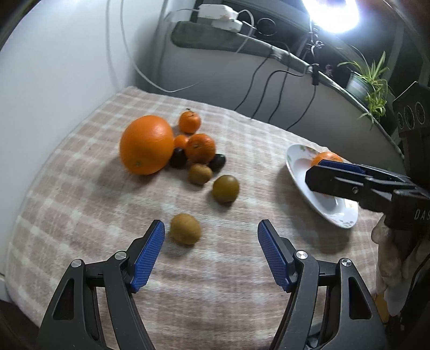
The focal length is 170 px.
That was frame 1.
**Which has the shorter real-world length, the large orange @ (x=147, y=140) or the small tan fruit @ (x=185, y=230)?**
small tan fruit

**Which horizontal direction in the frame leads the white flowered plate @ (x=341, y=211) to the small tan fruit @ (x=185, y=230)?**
left

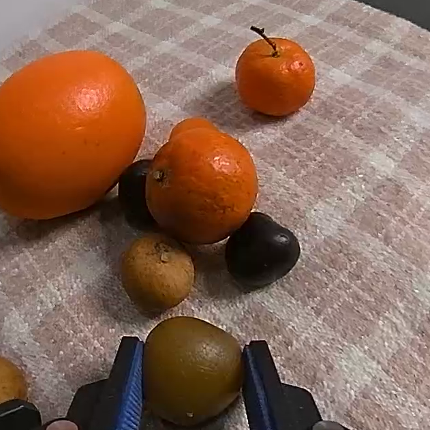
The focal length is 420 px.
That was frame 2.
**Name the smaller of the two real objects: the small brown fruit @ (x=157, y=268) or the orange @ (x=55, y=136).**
small brown fruit

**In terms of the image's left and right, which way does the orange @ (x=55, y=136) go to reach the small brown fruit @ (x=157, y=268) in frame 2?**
right

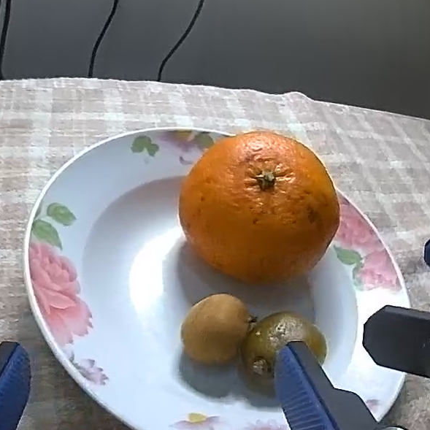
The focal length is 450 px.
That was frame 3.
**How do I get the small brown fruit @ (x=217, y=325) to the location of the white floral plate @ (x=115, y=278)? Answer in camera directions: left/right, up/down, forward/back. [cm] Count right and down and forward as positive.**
[-4.1, -1.5, 2.9]

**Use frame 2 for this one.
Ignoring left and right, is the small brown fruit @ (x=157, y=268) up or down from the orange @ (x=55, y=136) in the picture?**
down

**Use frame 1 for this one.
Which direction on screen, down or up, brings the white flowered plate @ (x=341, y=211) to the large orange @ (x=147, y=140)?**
up

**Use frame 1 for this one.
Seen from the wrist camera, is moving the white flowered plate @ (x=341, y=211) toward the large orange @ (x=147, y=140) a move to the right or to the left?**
left

